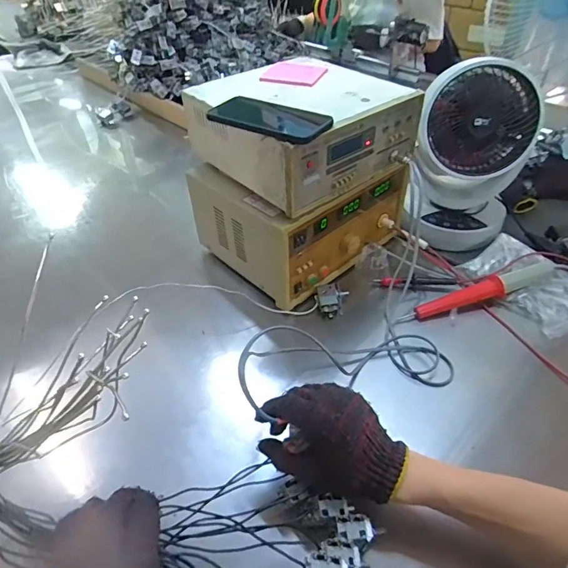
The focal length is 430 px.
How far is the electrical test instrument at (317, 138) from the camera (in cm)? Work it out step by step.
Opposite edges: (197, 155), (423, 93)
Physical size ≈ 37.7 cm
Apparent size = √((423 - 197)² + (155 - 93)²) = 234 px
Distance from the camera = focal length × physical size / apparent size = 430 × 37.7 / 234 = 69.3 cm
